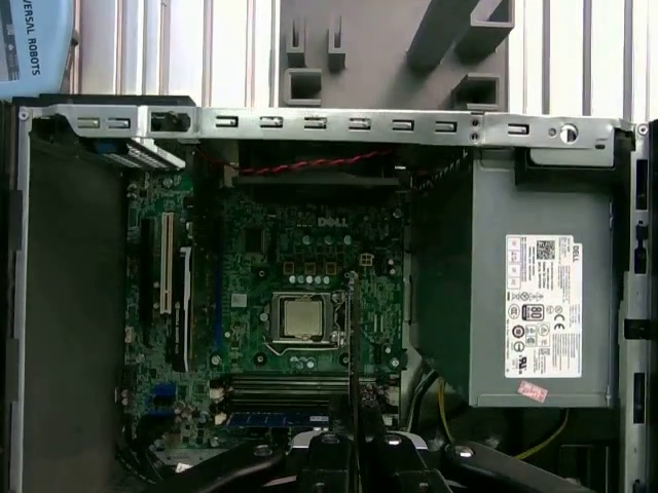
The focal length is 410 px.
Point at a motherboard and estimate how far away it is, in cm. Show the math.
Pixel: (241, 297)
Edges: (127, 310), (402, 318)
Apparent size = √((402 − 127)² + (318 − 310)²) = 275 px
Physical size ≈ 24.2 cm
Distance = focal length × physical size ÷ apparent size = 410 × 24.2 ÷ 275 = 36.1 cm
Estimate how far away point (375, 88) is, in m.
0.369
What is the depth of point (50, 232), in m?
0.262
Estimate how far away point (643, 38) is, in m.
0.379
